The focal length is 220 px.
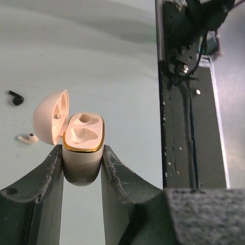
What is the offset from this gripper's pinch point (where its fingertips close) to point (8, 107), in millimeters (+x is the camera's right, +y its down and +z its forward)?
(-156, -43, 181)

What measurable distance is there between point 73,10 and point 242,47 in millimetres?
418

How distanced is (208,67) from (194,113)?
12.8cm

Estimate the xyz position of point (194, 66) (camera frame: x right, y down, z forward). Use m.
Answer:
(0.147, -0.117, 0.490)

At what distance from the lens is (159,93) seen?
1.479 ft

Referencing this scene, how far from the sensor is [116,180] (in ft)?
0.293

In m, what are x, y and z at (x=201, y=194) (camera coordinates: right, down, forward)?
(0.012, 0.011, 0.036)

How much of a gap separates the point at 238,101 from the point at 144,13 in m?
0.282

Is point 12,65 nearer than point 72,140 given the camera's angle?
No

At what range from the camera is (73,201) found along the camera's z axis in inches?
12.66

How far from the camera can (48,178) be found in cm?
8.7

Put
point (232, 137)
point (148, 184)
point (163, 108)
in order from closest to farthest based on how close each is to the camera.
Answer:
point (148, 184), point (163, 108), point (232, 137)

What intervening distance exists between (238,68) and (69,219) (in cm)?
49.5

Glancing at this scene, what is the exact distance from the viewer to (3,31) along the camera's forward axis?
14.39 inches

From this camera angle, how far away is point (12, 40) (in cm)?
36.8

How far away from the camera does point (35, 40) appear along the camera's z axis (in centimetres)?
38.5

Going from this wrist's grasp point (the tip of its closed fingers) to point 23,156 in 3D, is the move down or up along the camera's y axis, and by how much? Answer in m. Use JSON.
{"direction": "down", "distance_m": 0.033}

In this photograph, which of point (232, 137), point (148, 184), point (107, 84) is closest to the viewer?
point (148, 184)

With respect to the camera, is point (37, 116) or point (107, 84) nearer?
point (37, 116)

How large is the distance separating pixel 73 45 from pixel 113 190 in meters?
0.381

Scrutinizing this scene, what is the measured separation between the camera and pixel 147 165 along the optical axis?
0.387 meters

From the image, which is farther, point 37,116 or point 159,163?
point 159,163

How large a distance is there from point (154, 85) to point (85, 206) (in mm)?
262

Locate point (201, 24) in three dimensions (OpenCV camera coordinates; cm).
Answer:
(14.1, -17.8, 42.6)

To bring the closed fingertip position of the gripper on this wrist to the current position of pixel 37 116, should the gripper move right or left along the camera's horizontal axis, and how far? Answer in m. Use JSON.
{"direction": "left", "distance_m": 0.019}

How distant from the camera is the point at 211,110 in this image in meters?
0.477

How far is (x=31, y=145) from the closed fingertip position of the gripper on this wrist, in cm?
21.1
